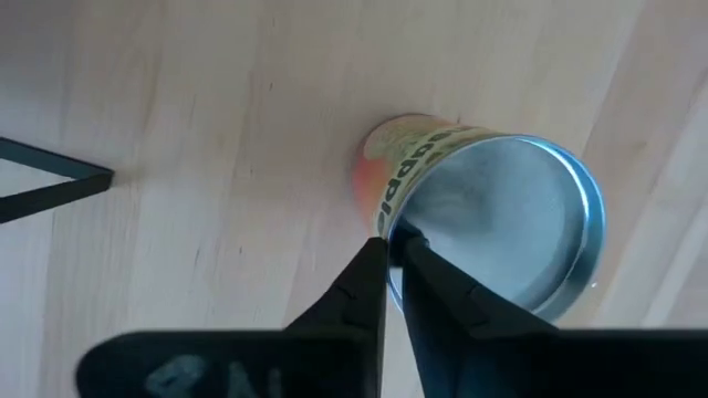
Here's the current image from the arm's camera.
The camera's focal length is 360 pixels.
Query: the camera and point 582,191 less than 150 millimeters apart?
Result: yep
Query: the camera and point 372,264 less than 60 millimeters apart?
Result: nope
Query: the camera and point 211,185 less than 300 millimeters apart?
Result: yep
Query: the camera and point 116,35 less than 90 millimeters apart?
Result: nope
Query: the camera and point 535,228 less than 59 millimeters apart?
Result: nope
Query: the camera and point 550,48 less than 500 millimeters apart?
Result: yep
